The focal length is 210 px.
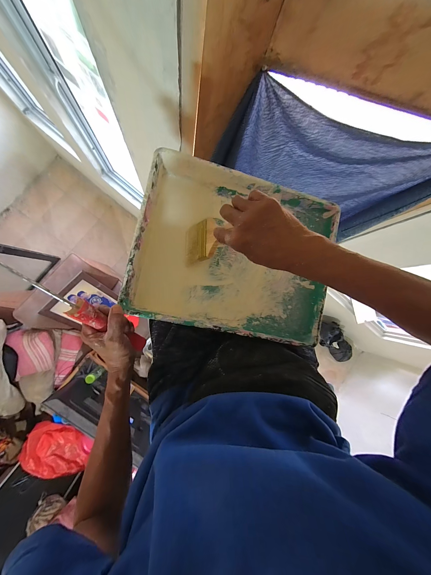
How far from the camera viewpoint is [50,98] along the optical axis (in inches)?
35.81

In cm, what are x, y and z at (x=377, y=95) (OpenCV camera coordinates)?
(30.8, -36.4, 39.0)

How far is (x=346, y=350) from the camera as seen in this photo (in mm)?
2103

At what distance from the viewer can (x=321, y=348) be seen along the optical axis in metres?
2.263

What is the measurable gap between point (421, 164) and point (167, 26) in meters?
0.646

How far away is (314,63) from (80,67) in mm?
812

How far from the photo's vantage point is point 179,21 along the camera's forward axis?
364 mm

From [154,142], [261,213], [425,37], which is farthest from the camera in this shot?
[154,142]

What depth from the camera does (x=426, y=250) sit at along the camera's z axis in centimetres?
97.5

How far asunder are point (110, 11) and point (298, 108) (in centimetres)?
39.4

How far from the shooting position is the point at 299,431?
0.278 m

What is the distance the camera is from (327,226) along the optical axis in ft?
1.358

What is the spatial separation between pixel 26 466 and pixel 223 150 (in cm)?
205.2

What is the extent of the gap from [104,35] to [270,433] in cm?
79.9

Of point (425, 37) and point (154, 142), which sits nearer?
point (425, 37)

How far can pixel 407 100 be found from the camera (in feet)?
1.288

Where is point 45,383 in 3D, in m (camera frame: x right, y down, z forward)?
(-1.160, 0.654, 1.405)

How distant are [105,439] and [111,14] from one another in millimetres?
739

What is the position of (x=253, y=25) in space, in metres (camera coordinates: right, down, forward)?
(0.059, -0.408, 0.319)

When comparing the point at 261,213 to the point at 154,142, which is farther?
the point at 154,142

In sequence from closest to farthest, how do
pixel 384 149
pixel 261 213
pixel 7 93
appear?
1. pixel 261 213
2. pixel 384 149
3. pixel 7 93

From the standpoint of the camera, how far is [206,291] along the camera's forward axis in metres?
0.391

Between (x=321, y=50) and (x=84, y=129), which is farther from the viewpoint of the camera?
(x=84, y=129)
